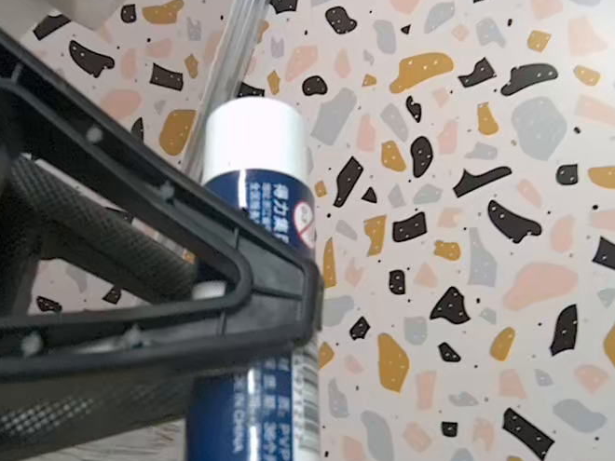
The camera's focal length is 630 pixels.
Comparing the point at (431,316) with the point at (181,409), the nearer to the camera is the point at (181,409).
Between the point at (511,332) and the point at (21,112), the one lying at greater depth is the point at (511,332).
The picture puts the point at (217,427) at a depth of 0.105 metres.
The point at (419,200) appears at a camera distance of 0.719 metres.
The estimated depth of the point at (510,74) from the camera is 0.677 metres.
